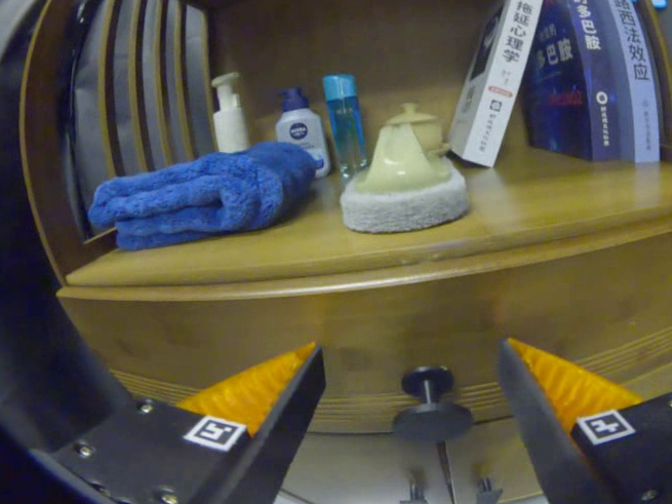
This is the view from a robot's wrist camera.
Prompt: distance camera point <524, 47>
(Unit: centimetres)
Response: Depth: 22.5 centimetres.

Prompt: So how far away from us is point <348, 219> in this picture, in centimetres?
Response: Somewhere near 18.8 centimetres.

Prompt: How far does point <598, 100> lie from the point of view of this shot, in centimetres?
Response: Around 20.5 centimetres.

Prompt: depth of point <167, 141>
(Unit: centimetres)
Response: Close to 35.7 centimetres.

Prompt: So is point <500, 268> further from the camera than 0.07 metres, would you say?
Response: yes

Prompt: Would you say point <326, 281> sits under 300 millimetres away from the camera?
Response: yes

